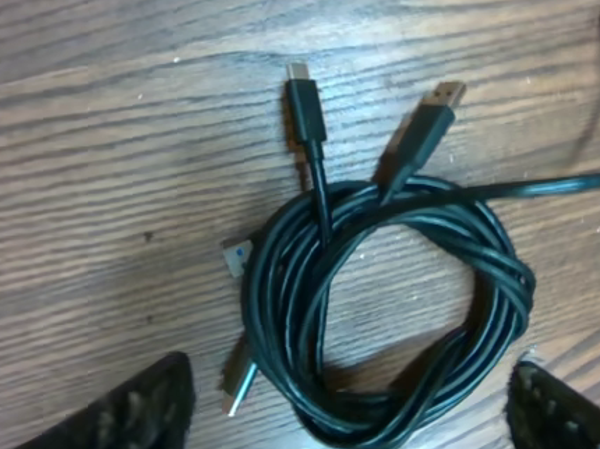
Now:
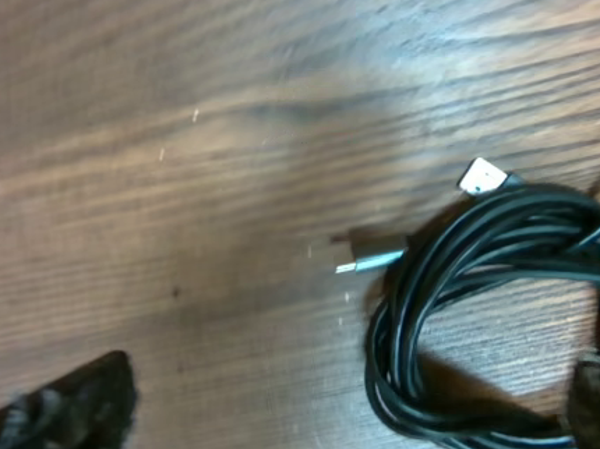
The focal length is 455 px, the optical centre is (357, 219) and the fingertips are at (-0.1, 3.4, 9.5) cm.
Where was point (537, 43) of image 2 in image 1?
[476, 14]
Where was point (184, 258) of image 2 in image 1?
[159, 200]
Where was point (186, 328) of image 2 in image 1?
[157, 272]
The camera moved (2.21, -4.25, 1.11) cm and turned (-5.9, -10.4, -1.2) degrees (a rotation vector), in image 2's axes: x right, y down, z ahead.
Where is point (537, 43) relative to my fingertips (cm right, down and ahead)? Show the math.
In image 1: (476, 14)
Lens distortion: small
Without the rotation = (476, 14) rotated by (5.9, 10.4, 1.2) degrees = (585, -59)
Parallax in y = -59 - 43 = -102 px
Pixels from centre = -59 - 219 = -278 px
Depth = (focal length × move down - pixels from centre × move ahead) / parallax = (455 × (-4.25) - (-278) × 1.11) / (-102) = (-1933.75 - (-308.58)) / (-102) = -1625.17 / (-102) = 15.9 cm
Right of the camera = (x - centre x) × depth / focal length = (537 - 357) × 15.9 / 455 = 6.3 cm
Down from the camera = (y - centre y) × depth / focal length = (43 - 219) × 15.9 / 455 = -6.2 cm
Offset = (right, down, depth) - fingertips = (6.3, -6.2, 15.9) - (-0.1, 3.4, 9.5) = (6.4, -9.6, 6.4) cm
Is that point where the fingertips would close? no
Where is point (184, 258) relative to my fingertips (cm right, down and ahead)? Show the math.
In image 1: (159, 200)
Lens distortion: small
Without the rotation = (159, 200) rotated by (5.9, 10.4, 1.2) degrees = (251, 152)
Parallax in y = 152 - 258 = -106 px
Pixels from centre = 152 - 219 = -67 px
Depth = (focal length × move down - pixels from centre × move ahead) / parallax = (455 × (-4.25) - (-67) × 1.11) / (-106) = (-1933.75 - (-74.37)) / (-106) = -1859.38 / (-106) = 17.5 cm
Right of the camera = (x - centre x) × depth / focal length = (184 - 357) × 17.5 / 455 = -6.7 cm
Down from the camera = (y - centre y) × depth / focal length = (258 - 219) × 17.5 / 455 = 1.5 cm
Offset = (right, down, depth) - fingertips = (-6.7, 1.5, 17.5) - (-0.1, 3.4, 9.5) = (-6.6, -1.9, 8.0) cm
Is that point where the fingertips would close? no
